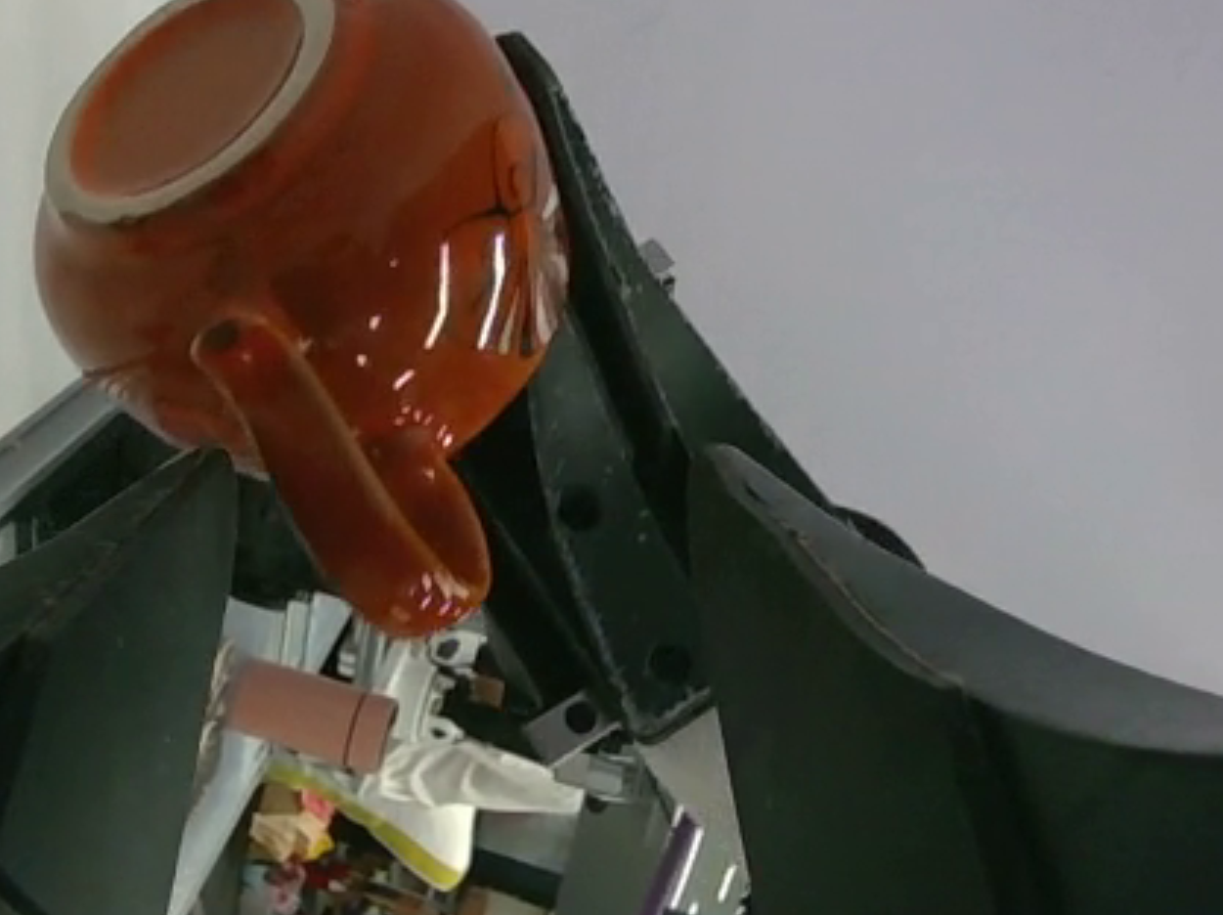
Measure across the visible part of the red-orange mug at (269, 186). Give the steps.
True size ≈ 8.2 cm
Opposite edges: (114, 51), (512, 398)
Apparent size = sqrt((512 - 114)^2 + (398 - 51)^2) = 528 px
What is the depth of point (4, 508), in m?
0.52
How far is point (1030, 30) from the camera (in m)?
0.71
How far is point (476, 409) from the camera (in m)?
0.17
